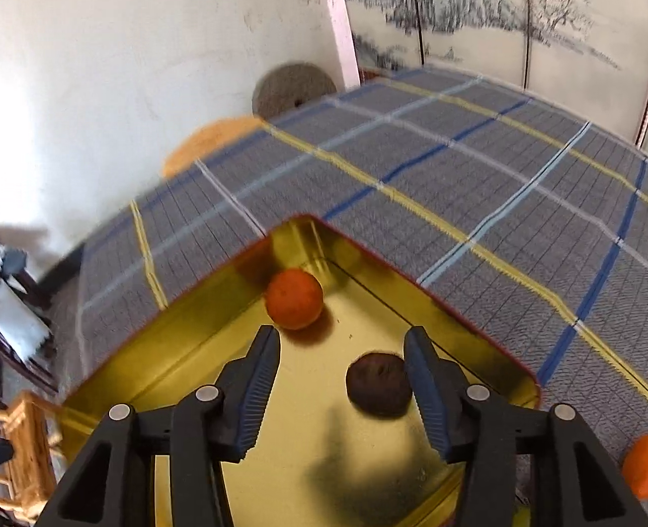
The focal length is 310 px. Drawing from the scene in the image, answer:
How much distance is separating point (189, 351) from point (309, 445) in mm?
107

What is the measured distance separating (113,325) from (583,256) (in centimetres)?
40.7

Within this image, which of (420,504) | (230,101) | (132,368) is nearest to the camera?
(420,504)

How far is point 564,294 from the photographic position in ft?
0.546

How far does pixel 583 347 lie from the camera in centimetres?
14.1

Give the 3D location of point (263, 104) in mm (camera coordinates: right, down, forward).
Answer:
(-307, -775, 1366)

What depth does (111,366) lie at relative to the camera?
0.518 ft

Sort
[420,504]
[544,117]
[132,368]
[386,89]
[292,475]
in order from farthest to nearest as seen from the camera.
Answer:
[386,89]
[544,117]
[132,368]
[292,475]
[420,504]

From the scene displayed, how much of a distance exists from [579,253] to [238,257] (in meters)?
0.251

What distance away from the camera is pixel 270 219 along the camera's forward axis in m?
0.276

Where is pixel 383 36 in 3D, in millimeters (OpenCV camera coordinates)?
(264, -1066, 1158)

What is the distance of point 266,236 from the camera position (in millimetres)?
191

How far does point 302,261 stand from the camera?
218 millimetres

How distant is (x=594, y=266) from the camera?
171mm

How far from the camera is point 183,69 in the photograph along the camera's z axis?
3.762ft

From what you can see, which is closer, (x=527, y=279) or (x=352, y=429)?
(x=352, y=429)

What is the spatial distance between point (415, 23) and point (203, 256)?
1.293 m

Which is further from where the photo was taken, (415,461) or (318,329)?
(318,329)

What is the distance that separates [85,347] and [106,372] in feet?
0.376

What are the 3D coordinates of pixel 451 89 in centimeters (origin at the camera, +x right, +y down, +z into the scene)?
(19.6, -27.2, 39.9)

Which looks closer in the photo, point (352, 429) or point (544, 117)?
point (352, 429)

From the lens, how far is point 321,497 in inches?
5.16

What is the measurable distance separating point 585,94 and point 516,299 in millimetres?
809
